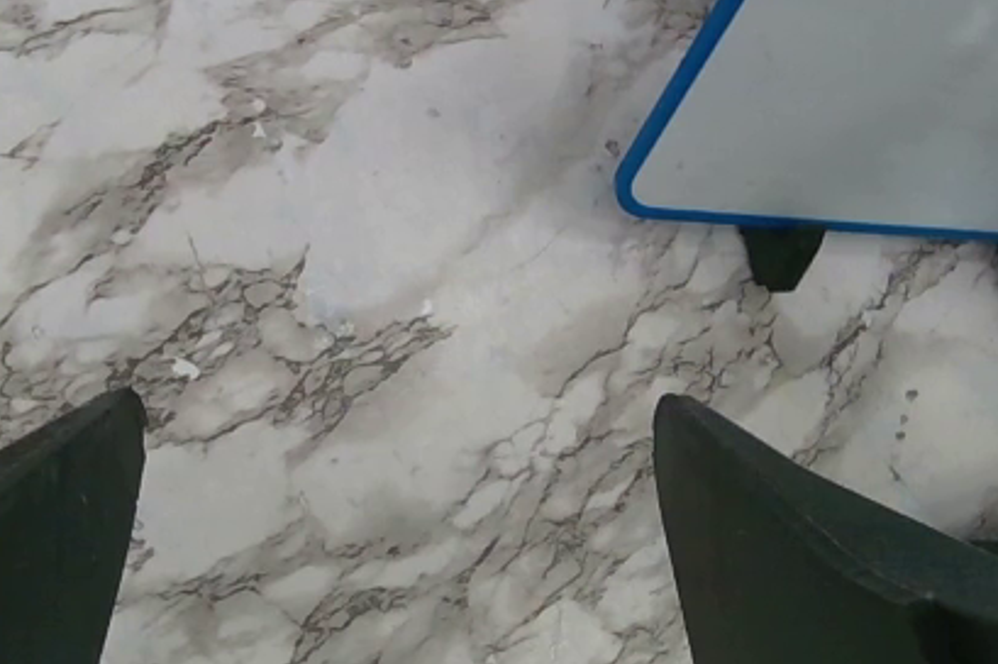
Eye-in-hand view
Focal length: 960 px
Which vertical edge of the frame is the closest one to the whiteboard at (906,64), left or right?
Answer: right
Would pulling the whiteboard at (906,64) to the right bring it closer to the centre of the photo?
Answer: no
